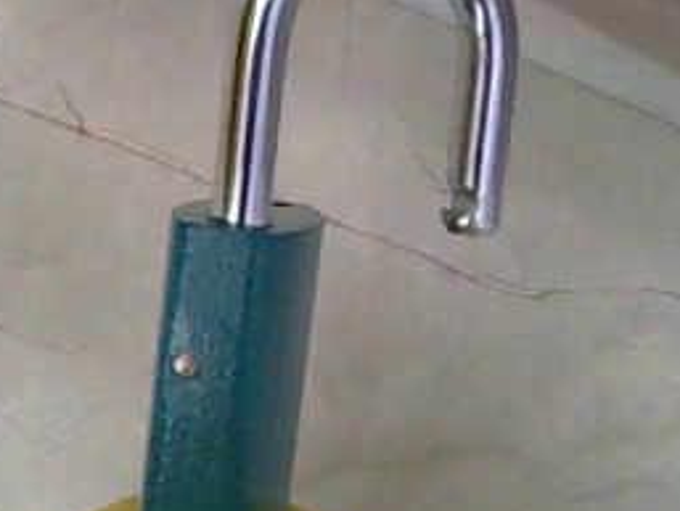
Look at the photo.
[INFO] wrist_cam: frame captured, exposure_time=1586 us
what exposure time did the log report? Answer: The log reported an exposure time of 1586 us.
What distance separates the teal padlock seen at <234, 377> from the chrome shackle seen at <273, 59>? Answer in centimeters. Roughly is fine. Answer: 2 cm
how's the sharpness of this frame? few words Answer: Soft, slightly blurry
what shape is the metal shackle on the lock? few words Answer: Curved, upside-down U
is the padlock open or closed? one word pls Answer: Open
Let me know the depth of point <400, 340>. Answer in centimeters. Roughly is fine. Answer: 13 cm
